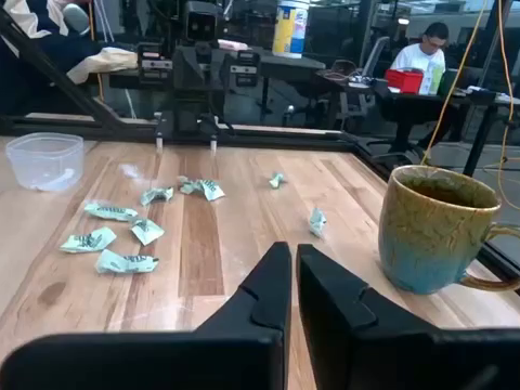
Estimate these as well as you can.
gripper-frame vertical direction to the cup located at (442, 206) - down
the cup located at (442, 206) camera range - 11.8 in
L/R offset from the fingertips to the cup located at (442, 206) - right 5.6 in
